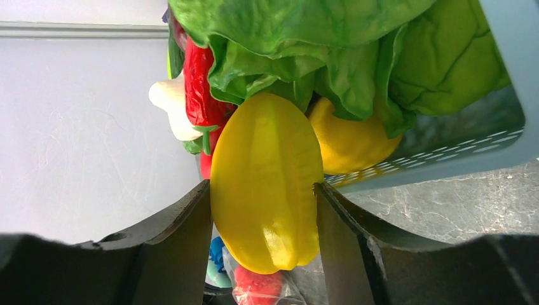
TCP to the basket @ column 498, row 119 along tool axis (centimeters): 3
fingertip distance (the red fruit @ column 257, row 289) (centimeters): 30
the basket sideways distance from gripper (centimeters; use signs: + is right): +13
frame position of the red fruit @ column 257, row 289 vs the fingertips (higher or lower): lower
